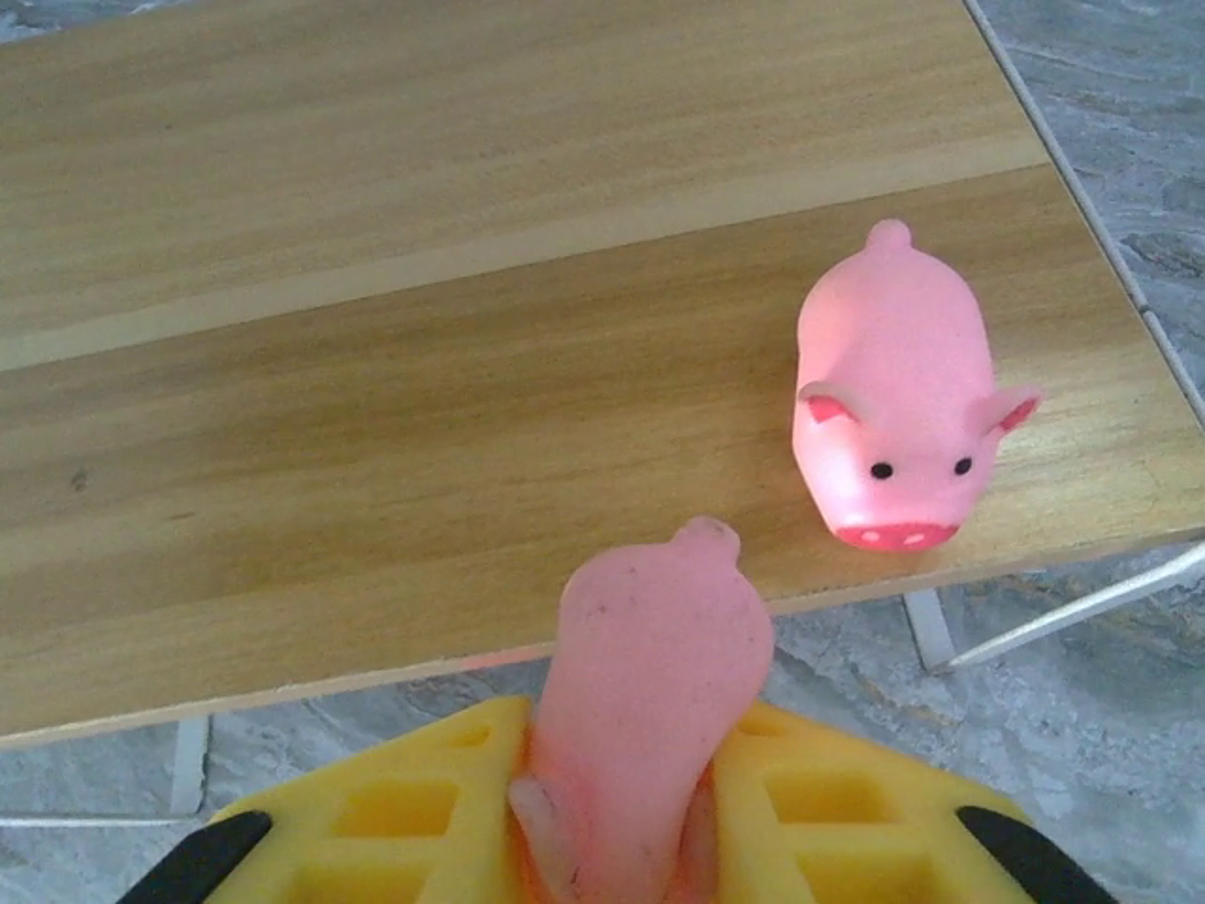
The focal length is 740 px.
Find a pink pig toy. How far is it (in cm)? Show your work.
Pixel: (650, 660)
Opposite edges: (543, 688), (727, 734)
Size in pixels = sqrt((727 - 543)**2 + (734 - 688)**2) = 190 px
Physical size ~ 2.0 cm
Distance = focal length * physical size / size in pixels = 740 * 2.0 / 190 = 7.8 cm
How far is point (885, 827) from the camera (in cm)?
6.0
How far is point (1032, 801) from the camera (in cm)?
24.2
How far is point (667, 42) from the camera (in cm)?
17.8
